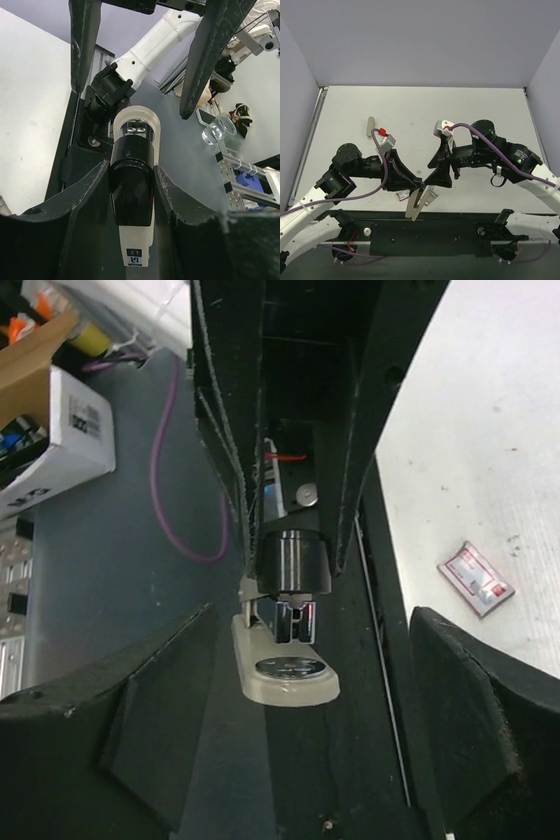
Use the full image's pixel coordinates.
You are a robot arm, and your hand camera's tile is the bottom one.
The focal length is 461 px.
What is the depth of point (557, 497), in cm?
44.5
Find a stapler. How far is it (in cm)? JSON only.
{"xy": [290, 655], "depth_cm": 18.3}
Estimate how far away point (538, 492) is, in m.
0.453
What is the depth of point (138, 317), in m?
0.415
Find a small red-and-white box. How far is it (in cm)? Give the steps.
Position in the image: (474, 579)
Endpoints: (455, 555), (498, 605)
Size in pixels = √((498 − 455)² + (605 − 555)²) = 66 px
Physical size ≈ 6.2 cm
Distance = focal length × physical size / size in pixels = 461 × 6.2 / 66 = 43.3 cm
